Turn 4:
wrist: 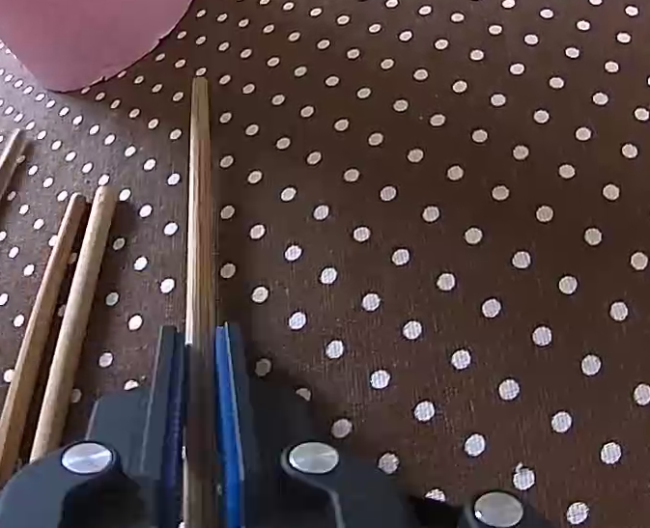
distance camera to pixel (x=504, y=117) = 13.9 centimetres
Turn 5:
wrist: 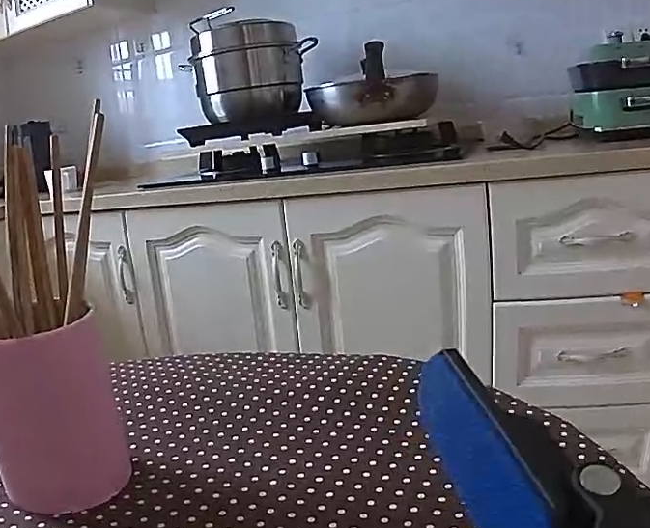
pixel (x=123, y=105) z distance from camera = 193.7 centimetres
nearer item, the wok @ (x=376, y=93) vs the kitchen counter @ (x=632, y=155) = The kitchen counter
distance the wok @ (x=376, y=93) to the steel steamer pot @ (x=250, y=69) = 34.1 centimetres
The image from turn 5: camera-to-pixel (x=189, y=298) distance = 133.7 centimetres
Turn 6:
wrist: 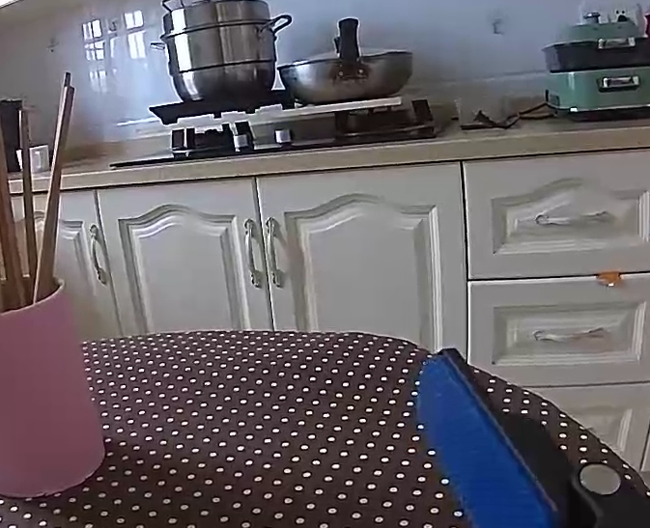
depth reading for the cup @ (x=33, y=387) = 27.6 centimetres
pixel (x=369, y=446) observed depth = 32.8 centimetres
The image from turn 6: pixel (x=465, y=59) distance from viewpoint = 151.2 centimetres
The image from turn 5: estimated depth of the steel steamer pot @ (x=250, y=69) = 137.4 centimetres
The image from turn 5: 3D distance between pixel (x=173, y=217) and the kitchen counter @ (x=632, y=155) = 95.9 centimetres
